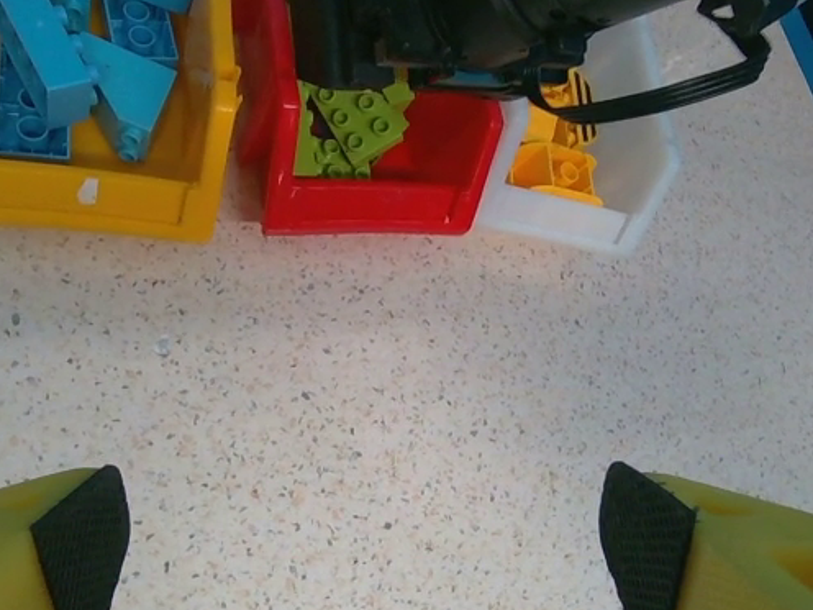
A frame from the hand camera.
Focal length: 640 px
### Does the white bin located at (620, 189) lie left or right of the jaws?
right

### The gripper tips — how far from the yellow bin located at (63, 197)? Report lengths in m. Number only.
0.224

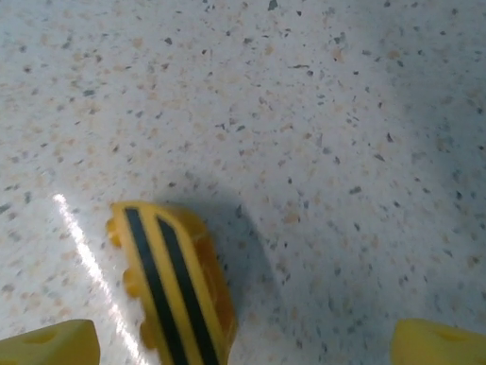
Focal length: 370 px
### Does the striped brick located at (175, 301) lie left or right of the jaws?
left

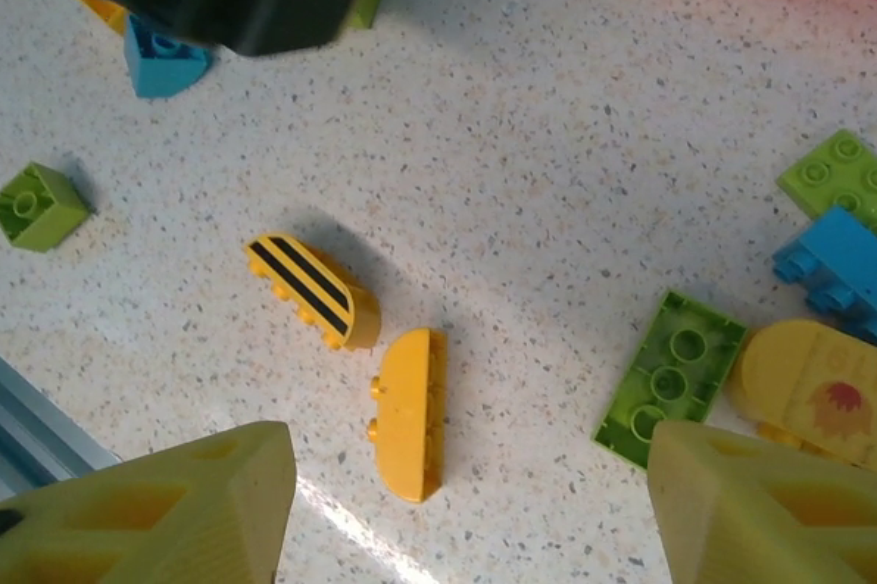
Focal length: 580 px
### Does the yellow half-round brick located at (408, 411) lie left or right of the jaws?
left

